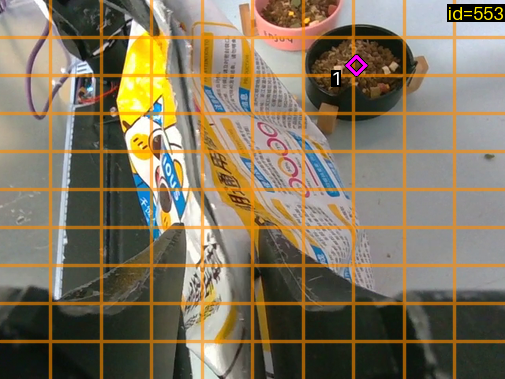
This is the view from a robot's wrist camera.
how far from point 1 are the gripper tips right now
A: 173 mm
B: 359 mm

B

